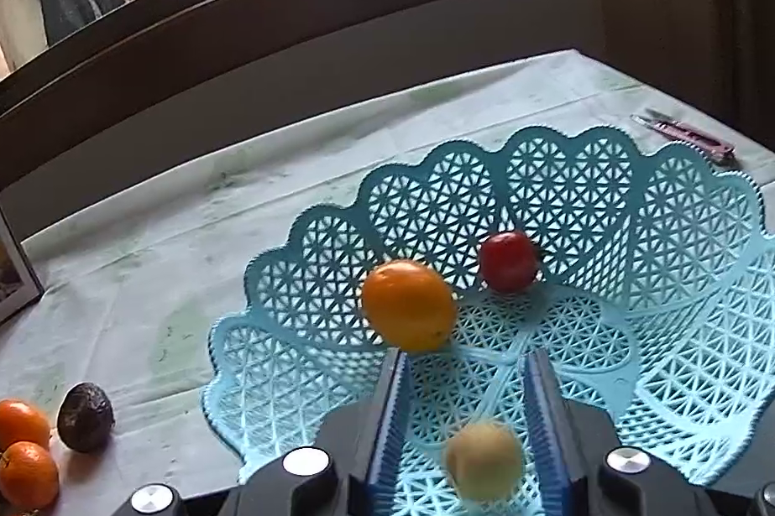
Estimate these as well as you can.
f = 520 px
**Question:** Nudging the light blue lattice basket located at (678, 274) so it sits nearer the image's vertical centre line means moving it which way, left or right?
**Answer:** left

**Question:** Measuring x from the photo's centre, increasing to the right, is the light blue lattice basket located at (678, 274)'s horizontal error negative or positive?
**Answer:** positive

**Question:** In a depth visualization where nearer surfaces are drawn brighter, which would appear darker, the yellow-orange fruit located at (407, 304) or the small brown kiwi located at (485, 460)?
**Answer:** the yellow-orange fruit

**Question:** Of two statements, 'the red tomato located at (509, 259) is left of the centre' and 'the red tomato located at (509, 259) is right of the centre', which is true, the first or the second?
**Answer:** the second

